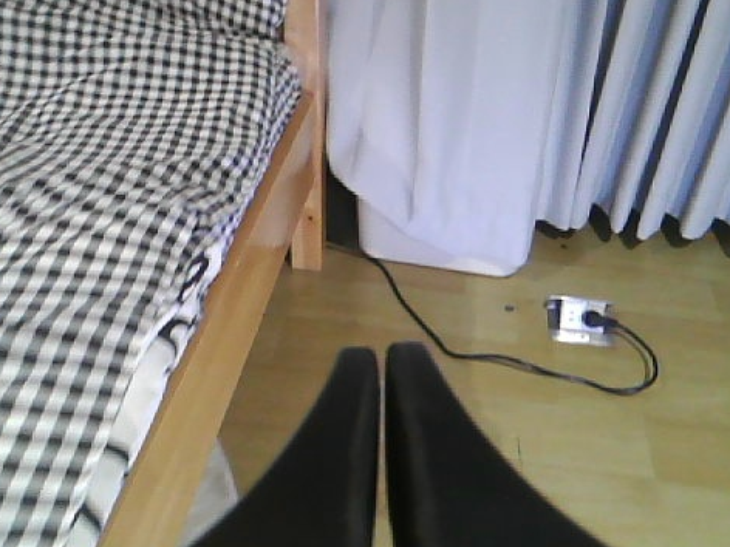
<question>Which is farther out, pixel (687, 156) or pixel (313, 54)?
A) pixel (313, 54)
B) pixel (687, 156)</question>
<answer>B</answer>
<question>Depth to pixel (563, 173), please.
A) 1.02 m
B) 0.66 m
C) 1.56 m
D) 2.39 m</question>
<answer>C</answer>
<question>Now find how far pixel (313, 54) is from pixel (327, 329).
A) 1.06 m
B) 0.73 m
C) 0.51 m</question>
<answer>C</answer>
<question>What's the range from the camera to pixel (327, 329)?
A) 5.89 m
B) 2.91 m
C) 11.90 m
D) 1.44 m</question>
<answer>D</answer>
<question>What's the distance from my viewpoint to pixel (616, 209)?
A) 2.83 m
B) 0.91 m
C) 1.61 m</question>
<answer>C</answer>
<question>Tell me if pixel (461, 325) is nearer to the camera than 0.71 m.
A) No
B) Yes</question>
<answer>A</answer>
